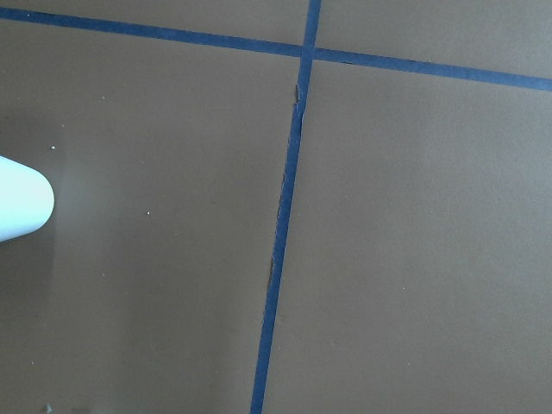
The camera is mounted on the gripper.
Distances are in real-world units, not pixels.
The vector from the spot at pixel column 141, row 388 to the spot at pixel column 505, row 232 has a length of 339 mm.
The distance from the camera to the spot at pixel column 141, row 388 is 342 mm.
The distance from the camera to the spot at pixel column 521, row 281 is 339 mm.
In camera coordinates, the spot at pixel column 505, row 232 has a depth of 339 mm.
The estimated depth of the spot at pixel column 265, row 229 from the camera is 342 mm.
